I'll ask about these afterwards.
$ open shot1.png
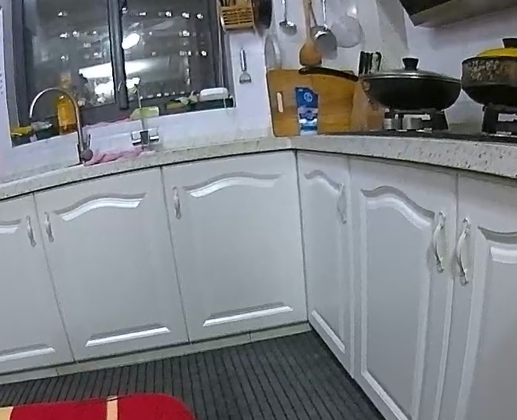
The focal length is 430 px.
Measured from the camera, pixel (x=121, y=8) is 6.5 ft away.
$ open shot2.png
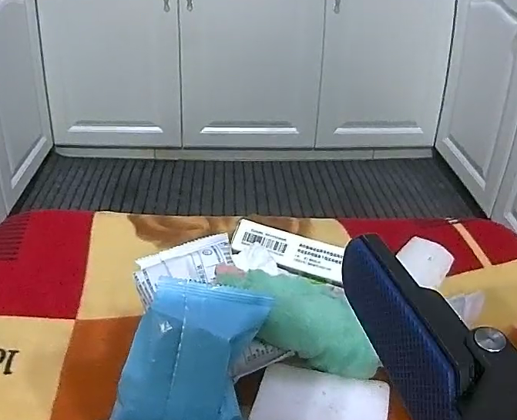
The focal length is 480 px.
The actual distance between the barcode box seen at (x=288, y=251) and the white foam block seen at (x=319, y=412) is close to 0.5 ft.
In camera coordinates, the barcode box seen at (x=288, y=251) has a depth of 1.3 ft.
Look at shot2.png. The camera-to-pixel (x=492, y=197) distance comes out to 4.3 ft.
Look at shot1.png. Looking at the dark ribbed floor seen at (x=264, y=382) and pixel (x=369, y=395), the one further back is the dark ribbed floor seen at (x=264, y=382).
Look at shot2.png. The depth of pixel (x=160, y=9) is 4.3 ft.
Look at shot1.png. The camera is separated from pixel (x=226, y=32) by 6.4 ft.
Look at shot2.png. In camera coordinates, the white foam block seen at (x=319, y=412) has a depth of 0.9 ft.
